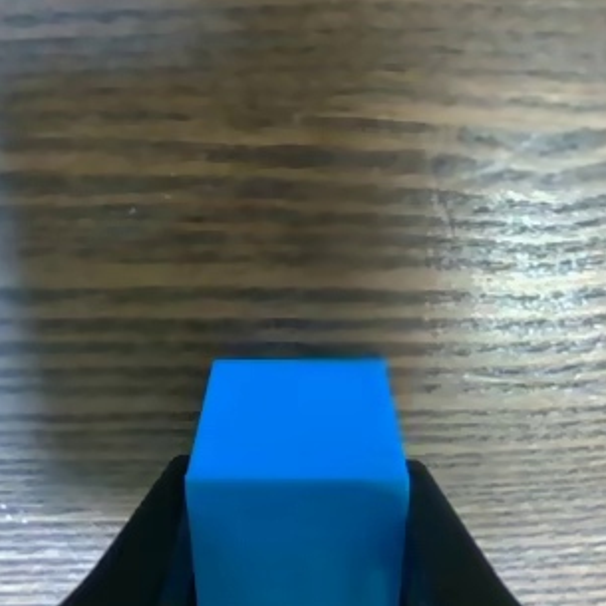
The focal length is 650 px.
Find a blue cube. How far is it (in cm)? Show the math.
Pixel: (295, 483)
Edge pixels: (187, 494), (408, 494)
Size in the image = 408 - 187 = 221 px
Real size: about 2.6 cm
Depth = focal length * real size / size in the image = 650 * 2.6 / 221 = 7.6 cm
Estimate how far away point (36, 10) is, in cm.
7.7
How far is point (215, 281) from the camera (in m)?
0.09
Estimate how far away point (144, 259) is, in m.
0.09
